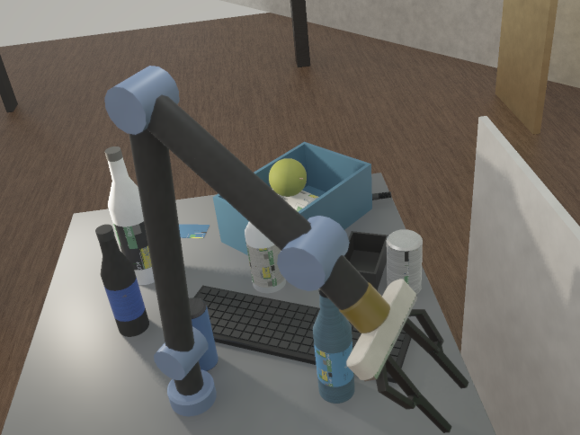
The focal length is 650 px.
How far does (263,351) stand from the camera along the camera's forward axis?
45.62 inches

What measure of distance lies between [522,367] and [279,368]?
698 millimetres

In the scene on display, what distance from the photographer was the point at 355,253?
1375mm

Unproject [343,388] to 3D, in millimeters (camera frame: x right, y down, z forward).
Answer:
(85, 274, 1038)

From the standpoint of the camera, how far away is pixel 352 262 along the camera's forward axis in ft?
4.430

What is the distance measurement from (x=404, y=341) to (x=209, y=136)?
57.9 cm

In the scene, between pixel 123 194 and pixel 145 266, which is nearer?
pixel 123 194

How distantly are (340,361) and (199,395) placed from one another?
0.240 m

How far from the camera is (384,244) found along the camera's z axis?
4.317 feet

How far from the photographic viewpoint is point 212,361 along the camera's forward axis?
113.3cm

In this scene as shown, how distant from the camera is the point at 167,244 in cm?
87.0

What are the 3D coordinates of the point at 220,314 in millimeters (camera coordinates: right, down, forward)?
(-133, 185, 1236)

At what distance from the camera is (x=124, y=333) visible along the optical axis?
123.0cm

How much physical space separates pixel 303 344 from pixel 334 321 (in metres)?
0.200

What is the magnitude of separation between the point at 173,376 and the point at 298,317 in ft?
0.928

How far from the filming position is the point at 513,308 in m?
1.536

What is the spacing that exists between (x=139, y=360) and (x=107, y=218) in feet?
1.698

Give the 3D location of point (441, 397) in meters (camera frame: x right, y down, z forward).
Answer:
(0.243, 0.291, 1.046)

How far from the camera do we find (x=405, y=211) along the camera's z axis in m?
2.840
